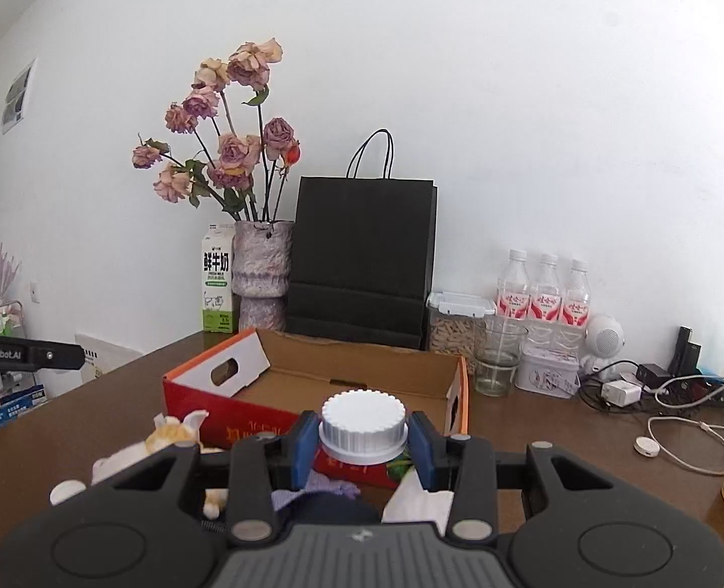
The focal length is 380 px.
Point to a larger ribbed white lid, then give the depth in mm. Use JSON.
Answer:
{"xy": [364, 424], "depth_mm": 123}

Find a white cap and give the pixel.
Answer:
(65,491)

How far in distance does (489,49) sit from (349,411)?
30.64 inches

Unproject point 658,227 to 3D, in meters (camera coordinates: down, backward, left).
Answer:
(-0.153, -0.575, -0.593)

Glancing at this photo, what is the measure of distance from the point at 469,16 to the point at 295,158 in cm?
50.6

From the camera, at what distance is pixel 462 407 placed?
361 mm

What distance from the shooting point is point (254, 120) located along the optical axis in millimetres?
780

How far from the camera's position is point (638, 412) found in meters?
0.484

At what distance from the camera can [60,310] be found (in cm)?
112.5

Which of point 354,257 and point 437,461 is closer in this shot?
point 437,461

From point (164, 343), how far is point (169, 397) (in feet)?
2.247

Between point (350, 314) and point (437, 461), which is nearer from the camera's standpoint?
point (437, 461)

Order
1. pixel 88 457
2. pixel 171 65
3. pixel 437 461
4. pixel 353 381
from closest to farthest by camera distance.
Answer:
pixel 437 461 → pixel 88 457 → pixel 353 381 → pixel 171 65

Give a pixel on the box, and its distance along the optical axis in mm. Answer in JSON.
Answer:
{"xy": [342, 375], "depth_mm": 561}

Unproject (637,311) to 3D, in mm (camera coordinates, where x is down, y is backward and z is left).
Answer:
(21, -613, -559)

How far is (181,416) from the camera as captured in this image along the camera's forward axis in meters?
0.373

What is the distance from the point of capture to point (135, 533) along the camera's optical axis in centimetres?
4.5

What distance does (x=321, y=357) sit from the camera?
56.4 centimetres

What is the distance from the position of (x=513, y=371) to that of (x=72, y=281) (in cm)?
140.1

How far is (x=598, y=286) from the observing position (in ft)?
2.078
